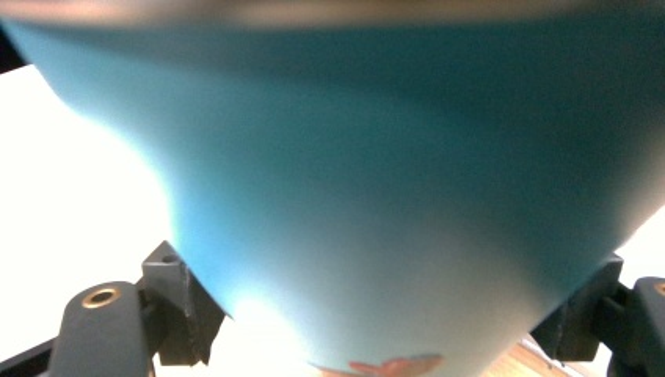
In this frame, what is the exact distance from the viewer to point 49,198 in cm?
25.0

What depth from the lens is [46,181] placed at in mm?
262

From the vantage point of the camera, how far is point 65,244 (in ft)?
0.729
